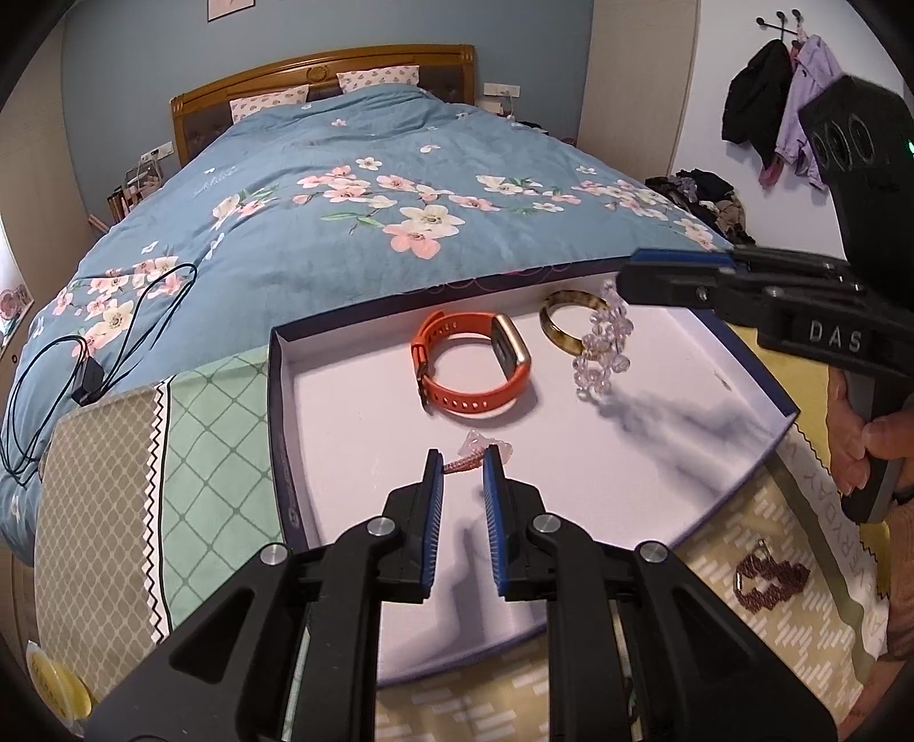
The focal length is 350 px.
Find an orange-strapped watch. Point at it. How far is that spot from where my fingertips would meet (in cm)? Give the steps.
Where the fingertips would meet: at (460, 459), depth ~ 13.1 cm
Orange-strapped watch: at (512, 354), depth ~ 18.8 cm
Forward = object depth - fingertip depth = 18.8 - 13.1 = 5.7 cm
Right of the fingertips ~ 2.8 cm
Down from the fingertips ~ -4.2 cm
Distance = sqrt(forward**2 + right**2 + down**2) = sqrt(5.7**2 + 2.8**2 + (-4.2)**2) = 7.6 cm
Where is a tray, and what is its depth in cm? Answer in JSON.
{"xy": [639, 464], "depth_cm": 16.9}
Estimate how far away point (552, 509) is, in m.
0.153
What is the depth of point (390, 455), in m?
0.169
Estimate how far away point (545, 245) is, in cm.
45.5
